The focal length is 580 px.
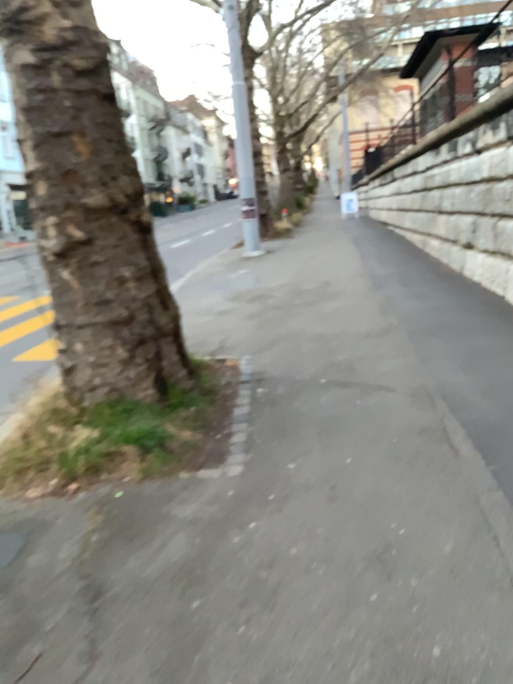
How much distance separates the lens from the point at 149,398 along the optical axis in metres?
4.01

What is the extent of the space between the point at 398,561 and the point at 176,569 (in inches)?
36.2

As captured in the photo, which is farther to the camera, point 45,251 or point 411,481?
point 45,251

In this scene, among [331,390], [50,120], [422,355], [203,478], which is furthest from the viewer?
[422,355]

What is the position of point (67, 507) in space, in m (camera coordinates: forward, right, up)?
(3.03, -0.99, -0.91)

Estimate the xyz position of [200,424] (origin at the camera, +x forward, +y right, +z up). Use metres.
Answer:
(3.94, -0.38, -0.62)

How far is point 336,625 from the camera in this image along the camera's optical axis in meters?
2.01

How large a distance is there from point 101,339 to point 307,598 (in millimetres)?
2278

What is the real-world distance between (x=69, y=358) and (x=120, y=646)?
2.19 m

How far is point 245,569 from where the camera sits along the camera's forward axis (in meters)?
2.38

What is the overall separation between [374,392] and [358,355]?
0.85 metres

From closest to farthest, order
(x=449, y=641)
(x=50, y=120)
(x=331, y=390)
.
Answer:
(x=449, y=641) < (x=50, y=120) < (x=331, y=390)

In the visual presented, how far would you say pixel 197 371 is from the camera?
489 cm

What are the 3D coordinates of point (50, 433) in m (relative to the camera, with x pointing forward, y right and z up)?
(3.69, -1.31, -0.63)

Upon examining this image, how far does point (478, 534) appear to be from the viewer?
2402 millimetres

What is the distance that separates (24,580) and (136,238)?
7.61 feet

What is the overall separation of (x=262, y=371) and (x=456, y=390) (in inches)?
62.7

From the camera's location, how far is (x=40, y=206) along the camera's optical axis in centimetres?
365

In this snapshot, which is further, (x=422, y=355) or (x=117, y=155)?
(x=422, y=355)

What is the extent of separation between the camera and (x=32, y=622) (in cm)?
221

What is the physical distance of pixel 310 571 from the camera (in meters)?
2.31

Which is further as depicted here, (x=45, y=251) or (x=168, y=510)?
(x=45, y=251)

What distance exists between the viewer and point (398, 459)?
3137 millimetres
